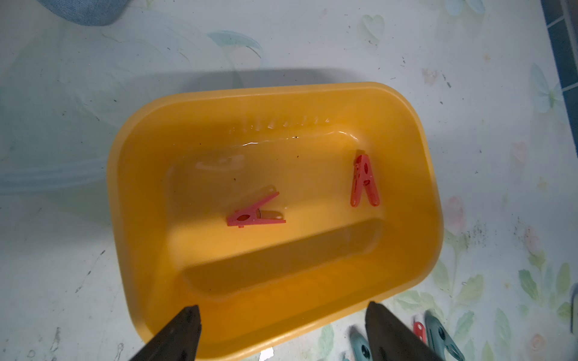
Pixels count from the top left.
Need the closer of point 482,291 and point 327,341 to the camera.
point 327,341
From this vantage point, how far off is point 224,213? Measure in millimetres. Just the number.
192
I need to know: is point 379,190 nearer the camera than point 481,30 is?
yep
So how far away from us is point 141,59 in this picture? Measure in millimetres. Just the number.
188
Could you estimate how far point 146,51 is from the camera? Measure in millimetres. Just the number.
189
